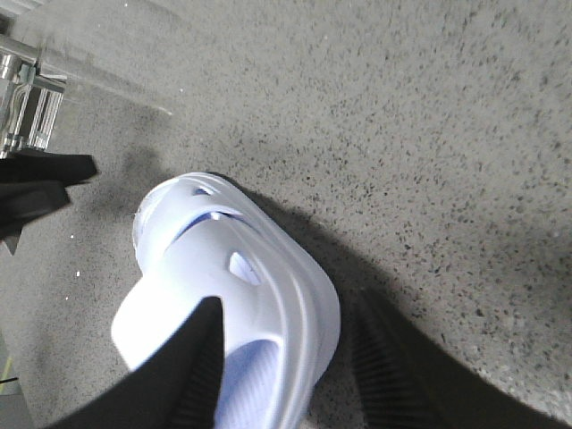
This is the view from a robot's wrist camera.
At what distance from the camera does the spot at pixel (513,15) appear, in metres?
About 0.220 metres from the camera.
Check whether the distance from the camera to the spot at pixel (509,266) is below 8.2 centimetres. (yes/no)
no
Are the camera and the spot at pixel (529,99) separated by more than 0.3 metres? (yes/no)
no
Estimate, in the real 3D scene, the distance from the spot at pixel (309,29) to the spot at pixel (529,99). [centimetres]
Straight line: 17.9 centimetres.
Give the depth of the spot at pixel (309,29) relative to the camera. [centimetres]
The depth is 33.1 centimetres.
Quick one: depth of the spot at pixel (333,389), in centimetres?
24.8 centimetres.
